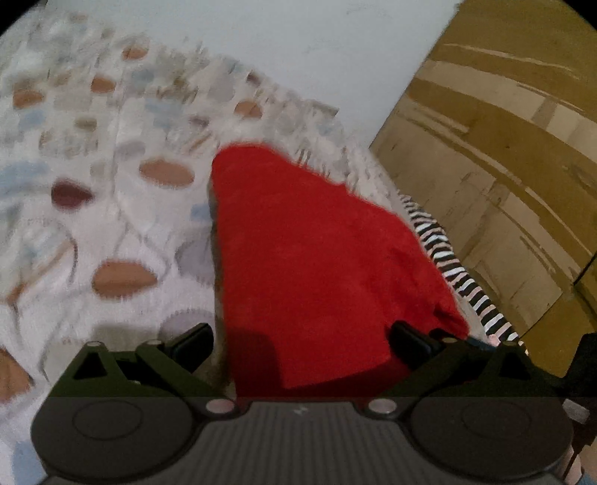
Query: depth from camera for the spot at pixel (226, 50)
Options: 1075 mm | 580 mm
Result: 1075 mm
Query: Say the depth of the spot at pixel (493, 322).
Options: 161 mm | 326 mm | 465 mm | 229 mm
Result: 465 mm
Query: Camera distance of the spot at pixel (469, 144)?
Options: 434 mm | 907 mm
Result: 907 mm
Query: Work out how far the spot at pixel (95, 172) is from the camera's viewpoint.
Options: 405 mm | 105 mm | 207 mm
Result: 207 mm
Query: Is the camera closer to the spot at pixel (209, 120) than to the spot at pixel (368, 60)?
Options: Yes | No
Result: Yes
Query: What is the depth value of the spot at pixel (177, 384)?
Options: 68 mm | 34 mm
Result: 68 mm
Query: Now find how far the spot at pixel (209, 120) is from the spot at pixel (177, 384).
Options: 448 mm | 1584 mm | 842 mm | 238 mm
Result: 448 mm
